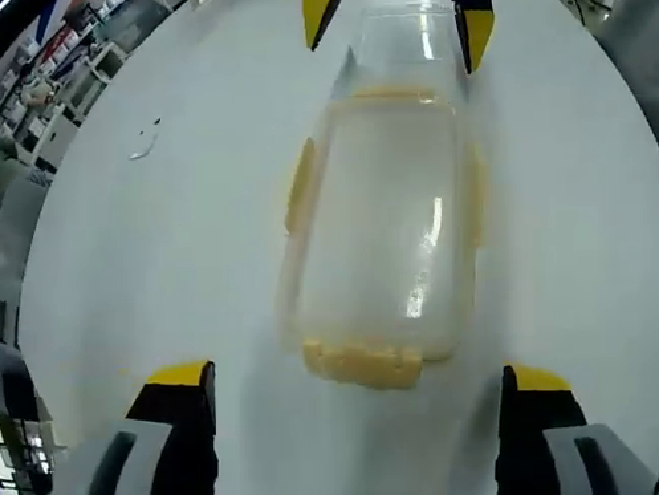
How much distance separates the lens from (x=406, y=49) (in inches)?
8.37

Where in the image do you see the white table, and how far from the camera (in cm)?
[139, 254], 22.9 cm

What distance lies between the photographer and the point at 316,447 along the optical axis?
13.4 cm

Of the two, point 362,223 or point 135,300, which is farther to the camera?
point 135,300

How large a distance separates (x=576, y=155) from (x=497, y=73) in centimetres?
10.0

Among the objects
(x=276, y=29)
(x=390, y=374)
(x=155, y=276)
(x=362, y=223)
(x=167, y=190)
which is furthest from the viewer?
(x=276, y=29)

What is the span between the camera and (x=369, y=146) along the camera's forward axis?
18.4 cm

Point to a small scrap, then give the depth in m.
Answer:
[137, 157], 0.297 m

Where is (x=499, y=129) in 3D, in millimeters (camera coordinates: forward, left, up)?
(160, -119, 84)

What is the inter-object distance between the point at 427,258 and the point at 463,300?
0.103 feet

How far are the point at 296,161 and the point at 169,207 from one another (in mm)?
135

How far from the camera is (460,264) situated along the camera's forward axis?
5.61 inches

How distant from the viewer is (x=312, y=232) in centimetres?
17.7

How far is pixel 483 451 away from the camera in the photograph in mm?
106

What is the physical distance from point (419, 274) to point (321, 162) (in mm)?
102

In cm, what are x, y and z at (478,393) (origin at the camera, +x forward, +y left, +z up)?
(11.9, -7.6, -7.9)

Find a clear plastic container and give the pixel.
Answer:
(385, 220)

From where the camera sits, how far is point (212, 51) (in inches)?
13.43

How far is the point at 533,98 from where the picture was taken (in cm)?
15.8

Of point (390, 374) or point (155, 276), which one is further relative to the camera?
point (155, 276)
